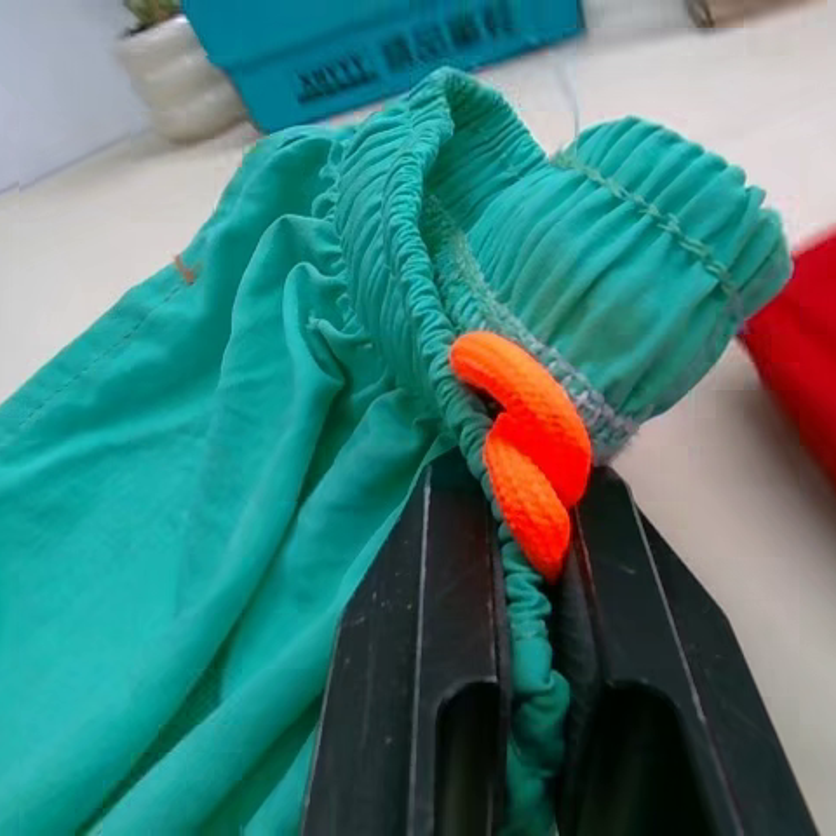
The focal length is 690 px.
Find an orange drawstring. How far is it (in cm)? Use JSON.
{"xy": [521, 434], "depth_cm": 6.9}
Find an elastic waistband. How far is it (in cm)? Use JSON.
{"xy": [640, 281], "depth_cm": 7.6}
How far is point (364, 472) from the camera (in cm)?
11.3
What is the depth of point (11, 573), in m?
0.159
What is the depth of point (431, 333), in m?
0.083
